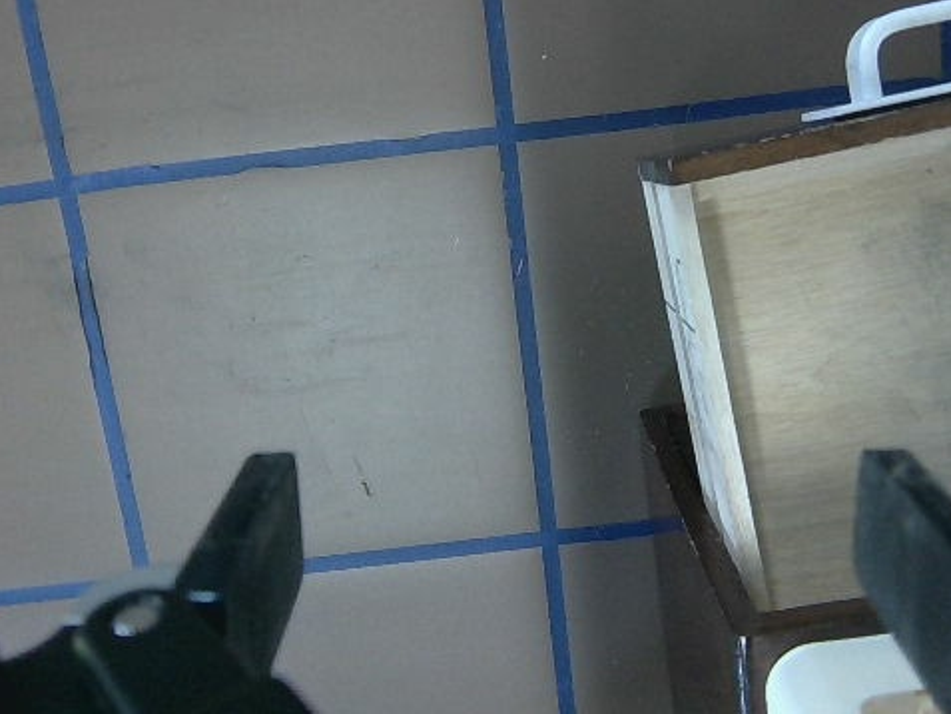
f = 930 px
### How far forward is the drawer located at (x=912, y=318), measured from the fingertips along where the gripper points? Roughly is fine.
9in along the approach axis.

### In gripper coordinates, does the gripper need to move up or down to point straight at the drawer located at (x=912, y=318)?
It's down in the gripper's frame.

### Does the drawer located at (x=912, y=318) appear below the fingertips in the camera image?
No.

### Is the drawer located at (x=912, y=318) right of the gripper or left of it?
I'm going with right.

